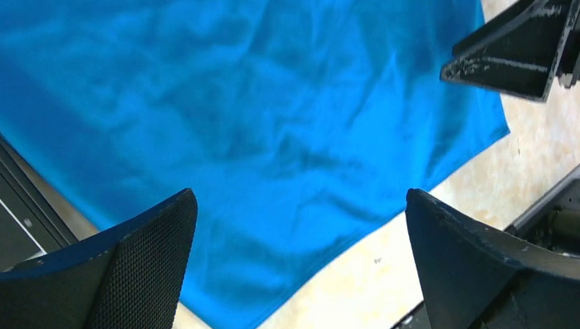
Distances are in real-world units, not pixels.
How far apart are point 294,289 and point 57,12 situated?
0.839 ft

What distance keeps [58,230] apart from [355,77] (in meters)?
0.249

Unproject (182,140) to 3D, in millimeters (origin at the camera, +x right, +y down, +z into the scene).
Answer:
(-75, -17, 252)

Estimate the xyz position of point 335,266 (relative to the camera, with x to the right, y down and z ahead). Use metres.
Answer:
(0.042, 0.093, 0.330)

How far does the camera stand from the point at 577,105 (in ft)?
1.716

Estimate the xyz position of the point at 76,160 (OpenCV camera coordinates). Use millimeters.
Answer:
(-130, -2, 222)

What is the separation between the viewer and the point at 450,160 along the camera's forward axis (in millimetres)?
390

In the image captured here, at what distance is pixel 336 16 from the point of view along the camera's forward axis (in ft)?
0.993

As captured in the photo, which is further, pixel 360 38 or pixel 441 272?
pixel 360 38

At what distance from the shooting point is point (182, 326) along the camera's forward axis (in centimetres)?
26.7

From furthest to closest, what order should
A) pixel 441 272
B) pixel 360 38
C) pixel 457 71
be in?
1. pixel 360 38
2. pixel 457 71
3. pixel 441 272

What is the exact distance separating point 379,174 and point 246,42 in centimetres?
17.3

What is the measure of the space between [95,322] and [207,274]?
0.192 m

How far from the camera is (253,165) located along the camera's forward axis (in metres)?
0.280

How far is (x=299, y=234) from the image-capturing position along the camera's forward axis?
305 mm

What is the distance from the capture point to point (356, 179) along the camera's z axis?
0.330 m

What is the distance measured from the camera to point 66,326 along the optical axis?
0.070 m

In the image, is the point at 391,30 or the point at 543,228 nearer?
the point at 391,30

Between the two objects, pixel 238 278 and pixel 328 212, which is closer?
pixel 238 278

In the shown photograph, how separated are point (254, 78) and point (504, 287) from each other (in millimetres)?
230

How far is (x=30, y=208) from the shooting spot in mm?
198

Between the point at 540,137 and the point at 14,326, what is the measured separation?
0.578 metres

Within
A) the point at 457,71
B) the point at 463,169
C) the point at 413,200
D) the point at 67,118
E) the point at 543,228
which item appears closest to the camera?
the point at 413,200
